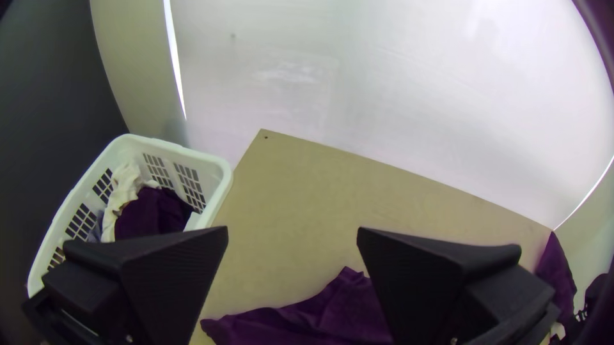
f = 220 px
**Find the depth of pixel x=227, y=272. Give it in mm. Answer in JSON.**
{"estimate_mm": 302}

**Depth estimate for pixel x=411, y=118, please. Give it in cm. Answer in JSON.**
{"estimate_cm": 48.9}

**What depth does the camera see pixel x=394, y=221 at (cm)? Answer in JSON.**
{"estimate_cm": 38.0}

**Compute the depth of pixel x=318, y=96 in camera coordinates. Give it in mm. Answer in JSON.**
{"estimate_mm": 541}

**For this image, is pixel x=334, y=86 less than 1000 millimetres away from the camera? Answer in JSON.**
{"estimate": true}

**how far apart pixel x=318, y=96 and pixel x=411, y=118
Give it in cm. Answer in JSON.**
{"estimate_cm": 24.8}

